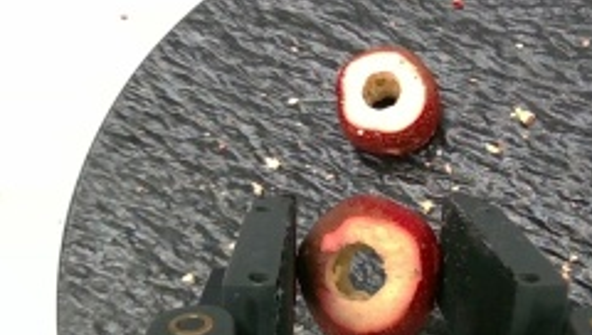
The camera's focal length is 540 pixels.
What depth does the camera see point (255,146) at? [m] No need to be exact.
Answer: 0.18 metres.
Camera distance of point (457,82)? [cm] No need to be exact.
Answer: 16 centimetres.
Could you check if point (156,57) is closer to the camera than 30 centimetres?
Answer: Yes.
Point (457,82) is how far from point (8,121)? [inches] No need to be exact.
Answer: 7 inches.
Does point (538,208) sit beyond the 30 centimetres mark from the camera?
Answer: No.
